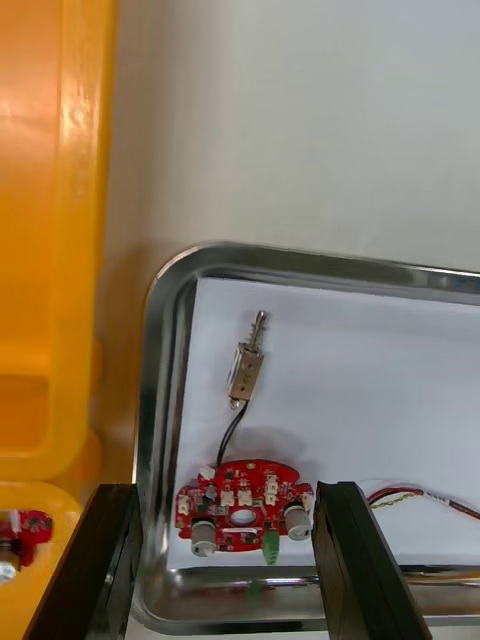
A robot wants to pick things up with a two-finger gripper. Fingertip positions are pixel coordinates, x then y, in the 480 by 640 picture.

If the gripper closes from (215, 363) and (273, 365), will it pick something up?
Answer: Yes

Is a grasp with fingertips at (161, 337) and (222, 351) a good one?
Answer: No

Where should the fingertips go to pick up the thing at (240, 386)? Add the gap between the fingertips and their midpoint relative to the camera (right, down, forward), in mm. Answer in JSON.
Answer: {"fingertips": [[214, 359], [272, 369]], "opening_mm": 36, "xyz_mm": [8, 33, 237]}

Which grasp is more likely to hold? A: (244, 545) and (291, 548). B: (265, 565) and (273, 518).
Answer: A

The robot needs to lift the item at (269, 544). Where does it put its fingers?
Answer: [[248, 539], [290, 545]]

